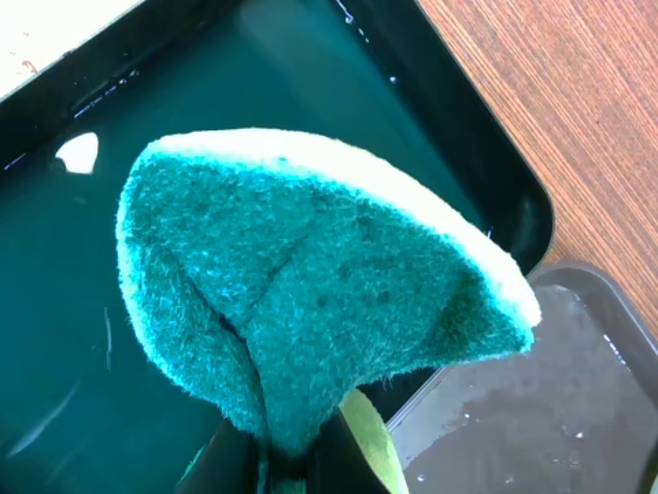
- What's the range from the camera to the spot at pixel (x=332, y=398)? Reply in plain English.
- The range from the camera to the spot at pixel (x=332, y=398) is 7.6 centimeters.
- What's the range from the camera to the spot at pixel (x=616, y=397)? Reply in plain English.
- The range from the camera to the spot at pixel (x=616, y=397) is 28.3 centimeters.
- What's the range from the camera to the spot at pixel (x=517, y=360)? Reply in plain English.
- The range from the camera to the spot at pixel (x=517, y=360) is 25.8 centimeters.
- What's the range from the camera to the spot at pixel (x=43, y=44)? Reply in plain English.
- The range from the camera to the spot at pixel (x=43, y=44) is 17.7 centimeters.
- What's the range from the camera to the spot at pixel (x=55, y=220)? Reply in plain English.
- The range from the camera to the spot at pixel (x=55, y=220) is 17.7 centimeters.
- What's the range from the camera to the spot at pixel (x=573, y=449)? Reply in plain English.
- The range from the camera to the spot at pixel (x=573, y=449) is 27.2 centimeters.
